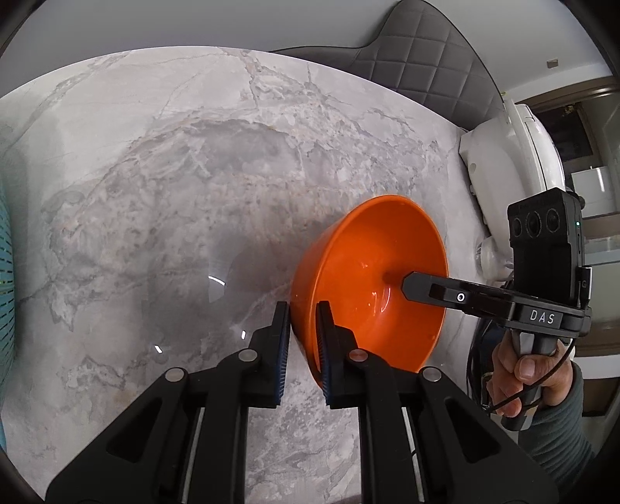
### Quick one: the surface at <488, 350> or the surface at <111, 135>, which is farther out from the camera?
surface at <488, 350>

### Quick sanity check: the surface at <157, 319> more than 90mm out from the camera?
yes

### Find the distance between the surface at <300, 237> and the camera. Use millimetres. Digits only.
175

